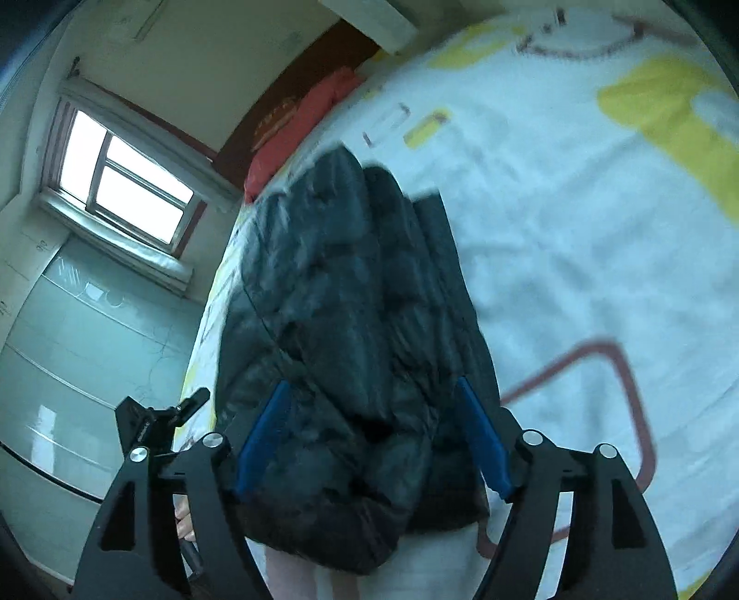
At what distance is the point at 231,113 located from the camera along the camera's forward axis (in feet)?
4.655

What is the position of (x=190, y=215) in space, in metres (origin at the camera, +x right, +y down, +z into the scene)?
(-1.503, -0.797, 1.933)

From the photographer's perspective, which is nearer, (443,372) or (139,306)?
(443,372)

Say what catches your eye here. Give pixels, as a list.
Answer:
- pale wardrobe (93, 360)

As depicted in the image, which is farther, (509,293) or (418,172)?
(418,172)

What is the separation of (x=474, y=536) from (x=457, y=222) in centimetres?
23.0

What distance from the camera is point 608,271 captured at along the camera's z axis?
12.3 cm

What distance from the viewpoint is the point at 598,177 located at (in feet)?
0.457

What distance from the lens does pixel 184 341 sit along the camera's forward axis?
7.034 ft

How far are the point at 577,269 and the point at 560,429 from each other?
0.093 m

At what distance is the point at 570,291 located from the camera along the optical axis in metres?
0.139

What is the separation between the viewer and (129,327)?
5.741 ft

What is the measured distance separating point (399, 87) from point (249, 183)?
1.121 metres

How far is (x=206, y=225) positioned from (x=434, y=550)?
245.5 centimetres

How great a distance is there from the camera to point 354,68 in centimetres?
127.5

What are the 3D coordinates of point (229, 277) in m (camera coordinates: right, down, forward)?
(-0.484, -0.117, 0.883)

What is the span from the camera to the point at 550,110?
187 mm
